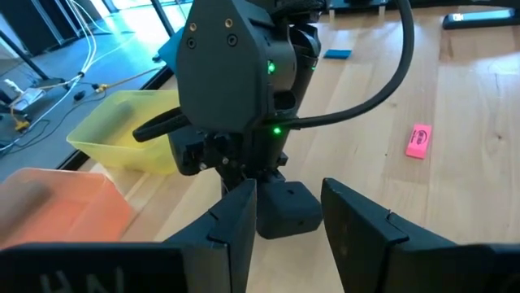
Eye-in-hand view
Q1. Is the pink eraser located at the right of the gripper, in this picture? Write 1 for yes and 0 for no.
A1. 1

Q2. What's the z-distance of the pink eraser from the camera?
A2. Roughly 322 mm.

